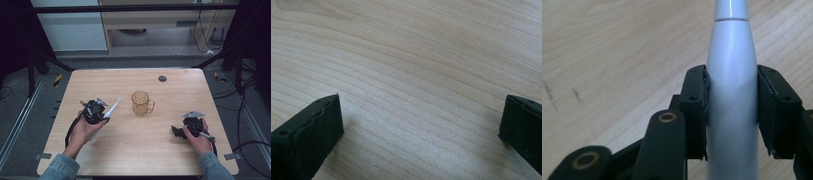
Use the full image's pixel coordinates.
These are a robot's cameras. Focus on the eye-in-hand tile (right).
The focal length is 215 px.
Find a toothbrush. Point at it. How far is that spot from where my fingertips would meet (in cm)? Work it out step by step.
Where the fingertips would meet: pixel (727, 85), depth ≈ 11.4 cm
Toothbrush: pixel (732, 71), depth ≈ 9.1 cm
Ahead = object depth - fingertip depth = 9.1 - 11.4 = -2.3 cm
Right of the fingertips ≈ 0.0 cm
Down from the fingertips ≈ -0.7 cm
Total distance = √(ahead² + right² + down²) = √((-2.3)² + 0.0² + (-0.7)²) = 2.4 cm
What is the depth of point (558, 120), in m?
0.183
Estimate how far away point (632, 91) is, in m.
0.185
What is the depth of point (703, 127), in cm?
7.9
